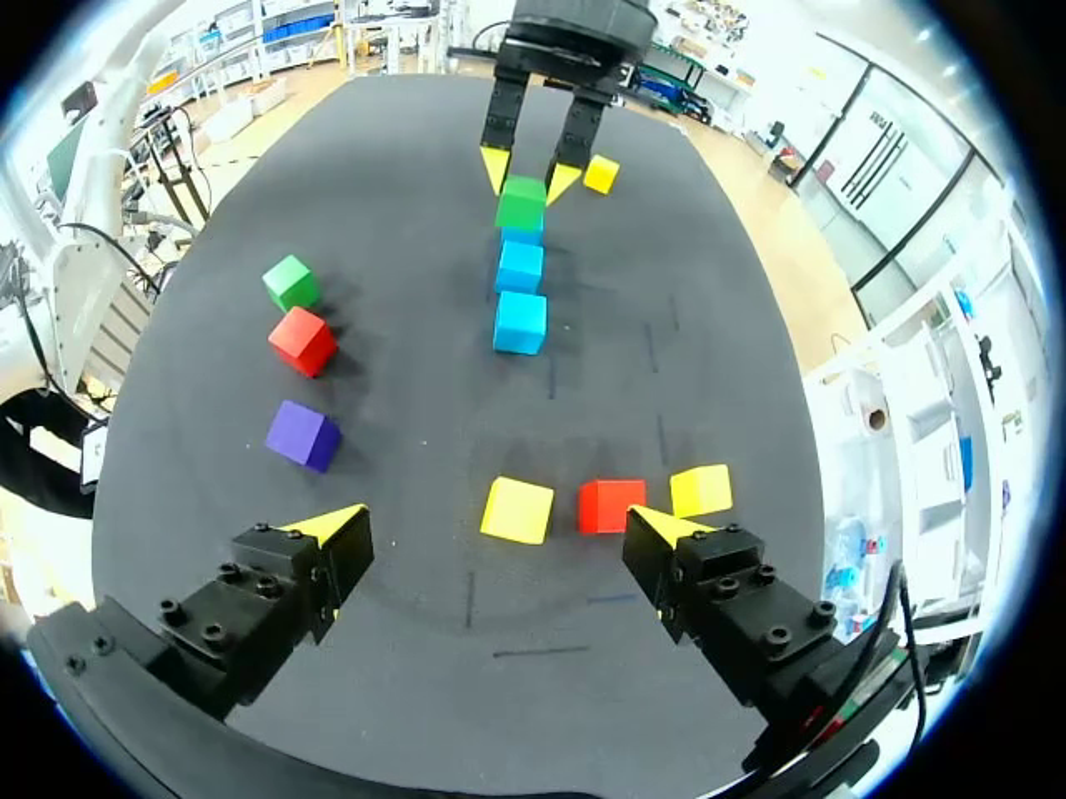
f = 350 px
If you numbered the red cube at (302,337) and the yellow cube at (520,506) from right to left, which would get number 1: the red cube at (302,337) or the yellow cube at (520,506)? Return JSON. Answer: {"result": "the yellow cube"}
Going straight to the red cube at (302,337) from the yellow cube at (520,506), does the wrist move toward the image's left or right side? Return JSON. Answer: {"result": "left"}
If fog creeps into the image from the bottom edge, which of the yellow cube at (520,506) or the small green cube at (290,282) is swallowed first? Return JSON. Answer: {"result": "the yellow cube"}
